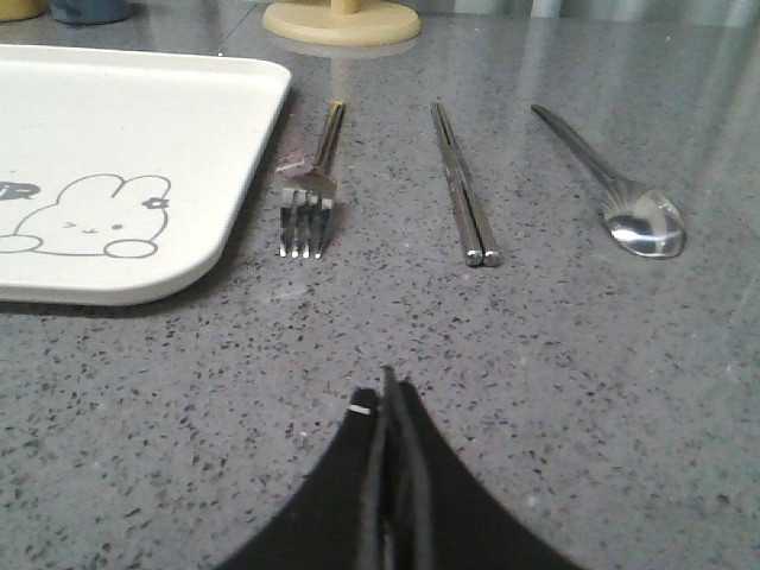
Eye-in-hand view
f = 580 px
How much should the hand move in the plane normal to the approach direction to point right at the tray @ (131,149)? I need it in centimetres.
Move 13.4 cm to the left and 2.2 cm up.
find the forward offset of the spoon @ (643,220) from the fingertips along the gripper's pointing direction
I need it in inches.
6.4 in.
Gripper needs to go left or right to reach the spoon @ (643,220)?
Should be right.
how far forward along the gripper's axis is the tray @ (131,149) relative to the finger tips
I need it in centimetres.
Approx. 21.6 cm.
